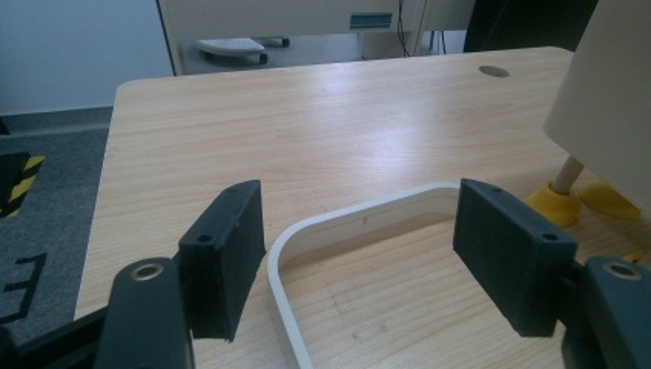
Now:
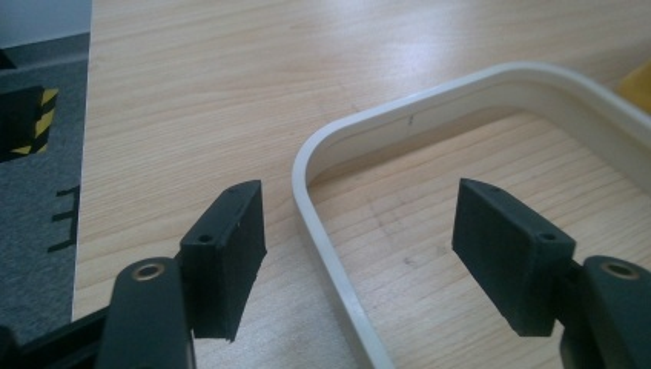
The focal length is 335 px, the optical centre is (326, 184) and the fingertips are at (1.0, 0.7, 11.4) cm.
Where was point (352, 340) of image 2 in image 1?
out of view
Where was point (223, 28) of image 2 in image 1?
[222, 132]
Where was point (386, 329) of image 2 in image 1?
out of view
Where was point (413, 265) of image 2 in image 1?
[360, 339]
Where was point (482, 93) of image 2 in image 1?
[421, 202]
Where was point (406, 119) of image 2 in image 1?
[361, 219]
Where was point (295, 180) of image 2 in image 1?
[270, 261]
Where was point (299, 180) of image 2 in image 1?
[273, 261]
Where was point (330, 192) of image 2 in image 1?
[297, 276]
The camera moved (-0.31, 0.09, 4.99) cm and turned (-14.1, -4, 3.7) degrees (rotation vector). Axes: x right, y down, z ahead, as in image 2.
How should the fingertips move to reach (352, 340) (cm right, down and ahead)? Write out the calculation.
Same point in image 1: out of view, so can't triangulate
Depth ≈ 13.0 cm
Right of the camera = (x − centre x) × depth ÷ focal length = (352 − 326) × 13.0 ÷ 335 = 1.0 cm
Down from the camera = (y − centre y) × depth ÷ focal length = (340 − 184) × 13.0 ÷ 335 = 6.1 cm
Offset = (right, down, depth) − fingertips = (1.0, 6.1, 13.0) − (1.0, 0.7, 11.4) = (0.0, 5.4, 1.6) cm
Between the fingers? no
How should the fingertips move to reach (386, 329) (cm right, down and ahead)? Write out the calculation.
Same point in image 1: out of view, so can't triangulate
Depth ≈ 14.1 cm
Right of the camera = (x − centre x) × depth ÷ focal length = (386 − 326) × 14.1 ÷ 335 = 2.5 cm
Down from the camera = (y − centre y) × depth ÷ focal length = (329 − 184) × 14.1 ÷ 335 = 6.1 cm
Offset = (right, down, depth) − fingertips = (2.5, 6.1, 14.1) − (1.0, 0.7, 11.4) = (1.5, 5.4, 2.7) cm
Between the fingers? no
